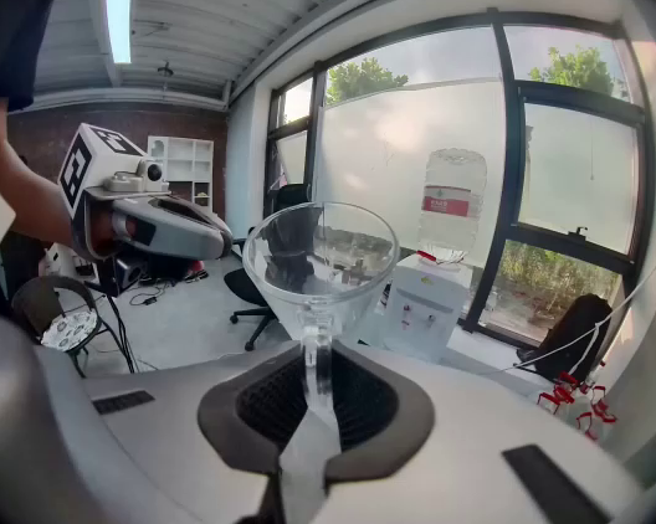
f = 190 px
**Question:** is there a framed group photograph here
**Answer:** no

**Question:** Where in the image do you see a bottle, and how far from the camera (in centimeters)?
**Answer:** [451, 220], 61.0 cm

